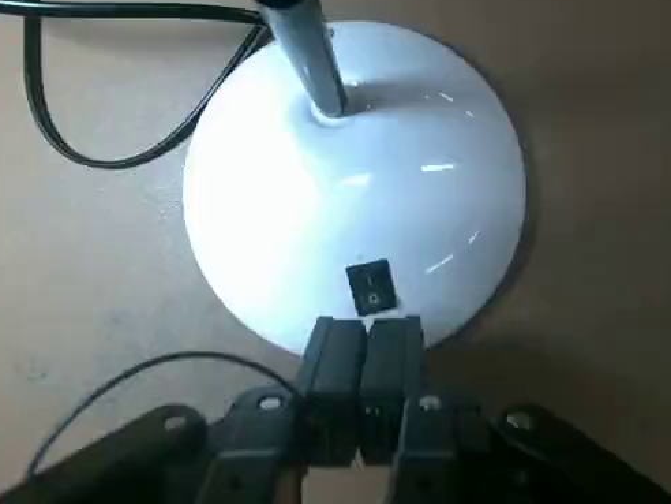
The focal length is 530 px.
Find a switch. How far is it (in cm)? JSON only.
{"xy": [370, 287], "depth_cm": 19.1}
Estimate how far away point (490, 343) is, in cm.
22.1
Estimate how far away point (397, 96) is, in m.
0.210
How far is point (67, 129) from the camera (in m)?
0.221
